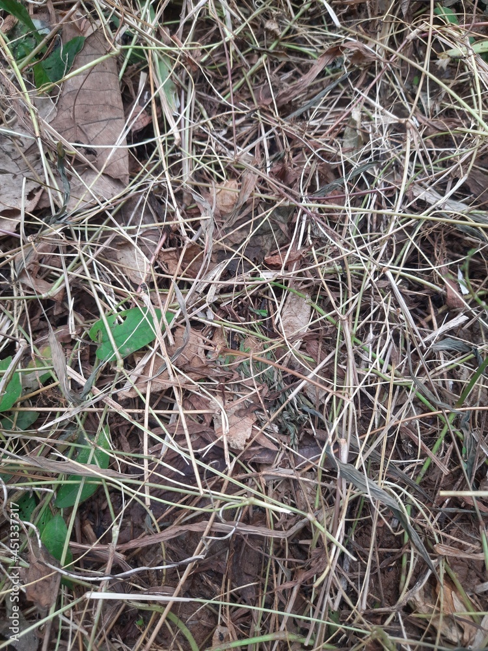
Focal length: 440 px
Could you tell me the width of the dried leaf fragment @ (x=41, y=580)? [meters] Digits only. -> 0.021
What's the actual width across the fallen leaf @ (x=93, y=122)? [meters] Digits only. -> 0.052
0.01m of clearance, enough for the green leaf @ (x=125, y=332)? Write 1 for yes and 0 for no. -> 0
